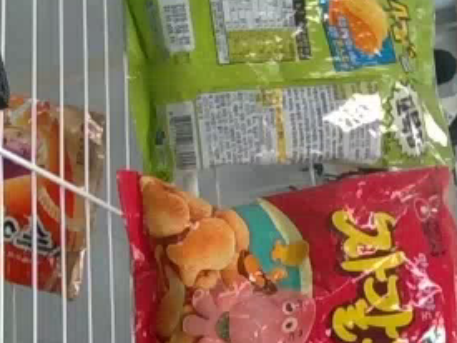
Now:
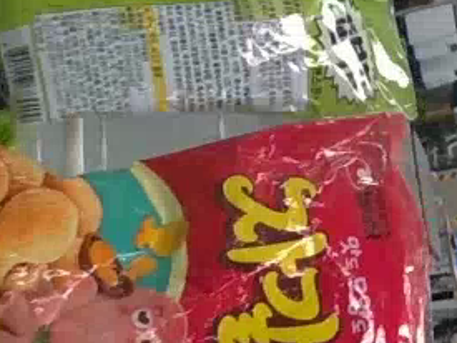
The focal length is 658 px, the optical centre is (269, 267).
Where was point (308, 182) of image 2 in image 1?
[389, 215]
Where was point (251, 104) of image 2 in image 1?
[343, 158]
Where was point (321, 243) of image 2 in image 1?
[401, 258]
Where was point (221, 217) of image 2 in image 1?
[333, 239]
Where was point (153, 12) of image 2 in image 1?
[279, 93]
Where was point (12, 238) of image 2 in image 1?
[196, 252]
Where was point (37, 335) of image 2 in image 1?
[220, 319]
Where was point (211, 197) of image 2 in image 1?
[324, 225]
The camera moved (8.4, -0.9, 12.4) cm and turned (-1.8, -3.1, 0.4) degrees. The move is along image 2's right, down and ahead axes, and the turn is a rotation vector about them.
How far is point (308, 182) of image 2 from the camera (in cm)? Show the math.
Match in image 1: (389, 215)
Lens distortion: small
Without the rotation = (389, 215) rotated by (1.8, 3.1, -0.4) degrees = (426, 192)
Parallax in x = 426 - 308 = 118 px
Pixels from centre = 426 - 269 = 157 px
Depth = (focal length * move right - pixels from centre * move ahead) / parallax = (658 * 8.4 - 157 * 12.4) / 118 = (5527.2 - 1946.8) / 118 = 3580.4 / 118 = 30.3 cm
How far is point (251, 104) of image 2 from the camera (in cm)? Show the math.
Match in image 1: (343, 158)
Lens distortion: small
Without the rotation = (343, 158) rotated by (1.8, 3.1, -0.4) degrees = (379, 135)
Parallax in x = 379 - 251 = 128 px
Pixels from centre = 379 - 269 = 110 px
Depth = (focal length * move right - pixels from centre * move ahead) / parallax = (658 * 8.4 - 110 * 12.4) / 128 = (5527.2 - 1364) / 128 = 4163.2 / 128 = 32.5 cm
